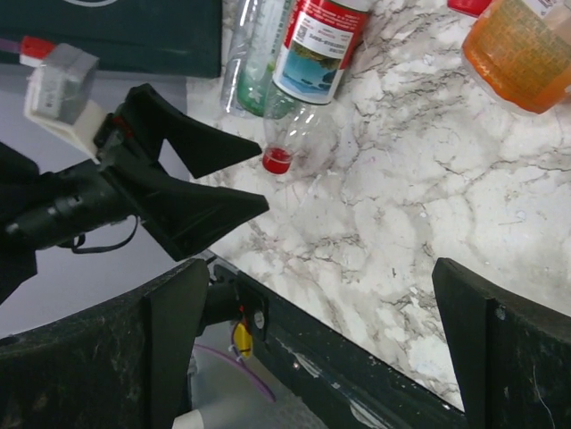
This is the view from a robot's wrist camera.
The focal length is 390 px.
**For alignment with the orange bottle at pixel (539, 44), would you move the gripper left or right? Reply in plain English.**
With respect to the fingers, the orange bottle at pixel (539, 44) is located on the right.

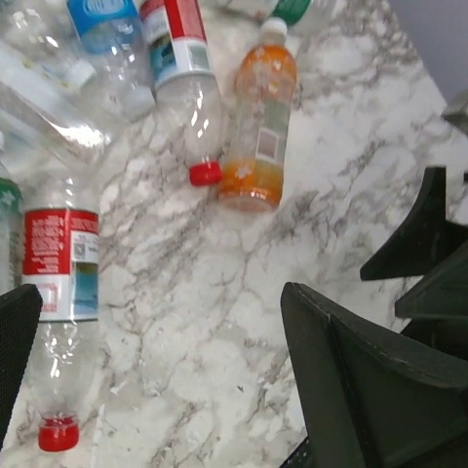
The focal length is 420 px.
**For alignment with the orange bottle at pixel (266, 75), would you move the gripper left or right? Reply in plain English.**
With respect to the fingers, the orange bottle at pixel (266, 75) is located on the right.

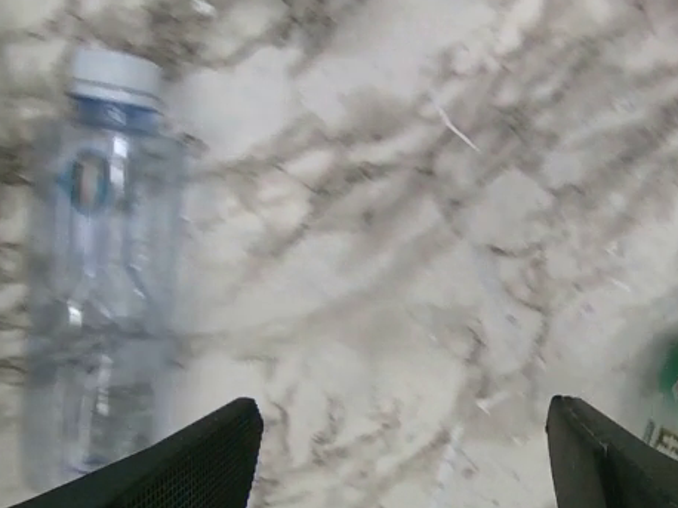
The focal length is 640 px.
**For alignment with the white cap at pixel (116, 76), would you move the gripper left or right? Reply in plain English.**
With respect to the fingers, the white cap at pixel (116, 76) is located on the left.

